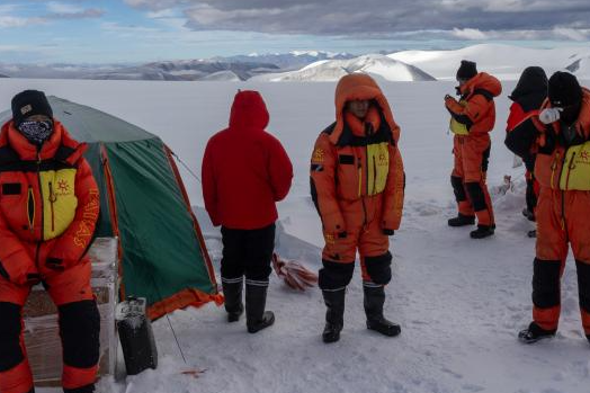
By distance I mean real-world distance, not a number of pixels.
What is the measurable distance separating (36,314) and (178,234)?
1.46 meters

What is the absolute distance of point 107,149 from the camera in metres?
5.30

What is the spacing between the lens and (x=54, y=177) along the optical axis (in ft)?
13.7

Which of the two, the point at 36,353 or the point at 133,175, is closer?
the point at 36,353

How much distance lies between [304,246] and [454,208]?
2769 mm

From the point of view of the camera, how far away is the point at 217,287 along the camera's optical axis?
575 cm

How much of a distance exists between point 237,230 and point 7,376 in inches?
69.0

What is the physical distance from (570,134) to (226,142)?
2490mm

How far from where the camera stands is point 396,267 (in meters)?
6.76

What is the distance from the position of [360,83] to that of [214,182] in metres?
1.37

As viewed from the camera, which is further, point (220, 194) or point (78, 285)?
point (220, 194)

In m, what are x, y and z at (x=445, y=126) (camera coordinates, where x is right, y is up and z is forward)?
(5.81, 2.69, 24.58)

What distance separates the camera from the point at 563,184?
4257mm

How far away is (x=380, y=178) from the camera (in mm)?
4586

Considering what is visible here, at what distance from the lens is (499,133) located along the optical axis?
2228 cm

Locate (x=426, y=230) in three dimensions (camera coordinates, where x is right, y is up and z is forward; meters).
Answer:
(1.65, -0.42, 8.08)

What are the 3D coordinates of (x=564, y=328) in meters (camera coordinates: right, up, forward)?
(2.08, -1.02, 4.89)

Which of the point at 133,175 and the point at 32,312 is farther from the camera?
the point at 133,175

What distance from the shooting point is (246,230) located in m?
5.10

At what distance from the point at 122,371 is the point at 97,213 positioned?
1.06 meters

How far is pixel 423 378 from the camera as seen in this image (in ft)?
14.1
